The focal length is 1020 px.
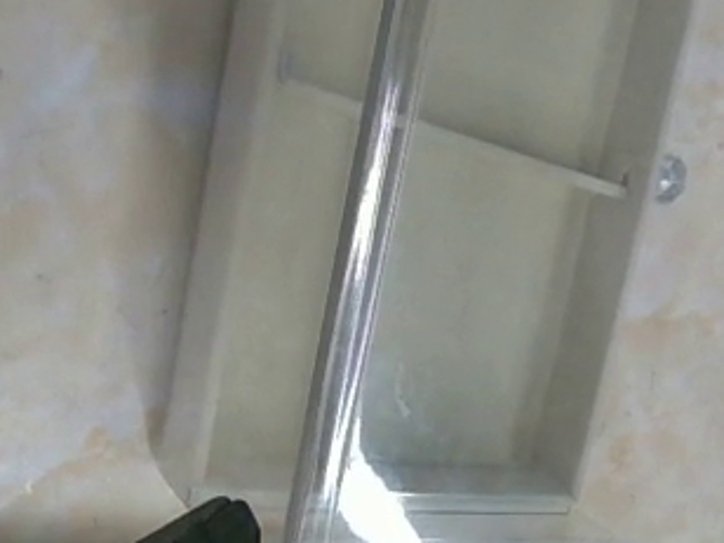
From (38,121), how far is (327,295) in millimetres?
92

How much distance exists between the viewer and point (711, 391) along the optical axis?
15.54 inches

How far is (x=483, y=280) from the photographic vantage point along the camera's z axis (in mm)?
341

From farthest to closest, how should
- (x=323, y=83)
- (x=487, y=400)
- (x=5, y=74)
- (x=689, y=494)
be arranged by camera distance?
(x=689, y=494) → (x=487, y=400) → (x=323, y=83) → (x=5, y=74)

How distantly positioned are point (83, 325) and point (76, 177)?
1.56 inches

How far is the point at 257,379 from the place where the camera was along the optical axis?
31.5cm

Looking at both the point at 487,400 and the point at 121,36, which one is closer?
the point at 121,36

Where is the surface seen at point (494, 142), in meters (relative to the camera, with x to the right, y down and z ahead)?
(0.044, -0.041, 0.333)

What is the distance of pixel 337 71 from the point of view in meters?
0.31

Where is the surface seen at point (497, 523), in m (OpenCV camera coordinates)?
(0.049, 0.091, 0.361)

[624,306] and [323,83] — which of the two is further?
[624,306]

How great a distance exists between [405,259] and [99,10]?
0.11 meters

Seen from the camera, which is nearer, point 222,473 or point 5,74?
point 5,74

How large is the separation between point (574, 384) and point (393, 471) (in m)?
0.08

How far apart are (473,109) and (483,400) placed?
99 mm

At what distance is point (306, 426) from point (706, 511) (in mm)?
192

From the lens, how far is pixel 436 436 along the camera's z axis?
34.5 centimetres

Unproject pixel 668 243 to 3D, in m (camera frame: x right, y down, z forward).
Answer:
(0.115, -0.011, 0.371)

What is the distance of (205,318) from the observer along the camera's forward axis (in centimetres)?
30.6

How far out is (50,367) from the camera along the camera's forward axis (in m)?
0.29

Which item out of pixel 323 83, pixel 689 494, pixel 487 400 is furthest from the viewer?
pixel 689 494

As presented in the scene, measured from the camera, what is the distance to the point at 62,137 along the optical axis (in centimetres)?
28.3

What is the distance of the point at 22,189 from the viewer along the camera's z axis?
281 millimetres
